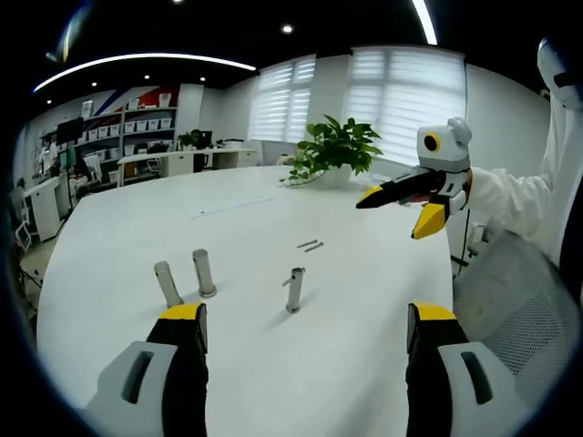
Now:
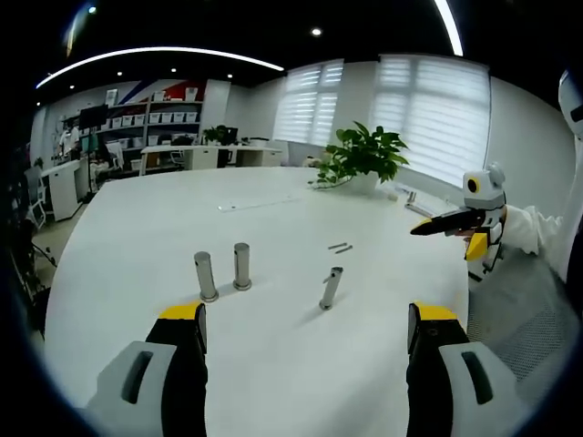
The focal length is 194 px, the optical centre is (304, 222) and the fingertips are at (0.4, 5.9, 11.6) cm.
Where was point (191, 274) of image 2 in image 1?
[155, 284]
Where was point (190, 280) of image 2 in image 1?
[158, 291]
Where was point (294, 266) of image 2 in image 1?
[260, 268]
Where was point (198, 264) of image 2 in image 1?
[158, 274]
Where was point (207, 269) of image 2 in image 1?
[168, 279]
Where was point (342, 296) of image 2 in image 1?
[311, 296]
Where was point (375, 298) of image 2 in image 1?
[347, 296]
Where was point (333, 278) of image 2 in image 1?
[294, 280]
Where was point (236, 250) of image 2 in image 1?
[195, 257]
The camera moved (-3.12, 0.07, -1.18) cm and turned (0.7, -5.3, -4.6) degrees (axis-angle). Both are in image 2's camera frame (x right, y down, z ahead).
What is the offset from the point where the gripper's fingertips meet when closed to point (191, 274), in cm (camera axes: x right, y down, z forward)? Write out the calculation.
Same point in image 1: (155, 284)
Lens distortion: too large to triangulate
Depth ≈ 24.2 cm
Right of the camera ≈ -16.5 cm
Down from the camera ≈ 7.7 cm
From the fingertips = (right, down, depth) - fingertips = (-16.5, 7.7, 24.2) - (0.4, 5.9, 11.6) = (-16.9, 1.8, 12.6) cm
Between the fingers? no
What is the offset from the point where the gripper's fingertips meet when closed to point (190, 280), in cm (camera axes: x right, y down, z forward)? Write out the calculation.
Same point in image 1: (158, 291)
Lens distortion: too large to triangulate
Depth ≈ 23.1 cm
Right of the camera ≈ -16.1 cm
Down from the camera ≈ 8.3 cm
From the fingertips = (right, down, depth) - fingertips = (-16.1, 8.3, 23.1) - (0.4, 5.9, 11.6) = (-16.5, 2.4, 11.5) cm
Between the fingers? no
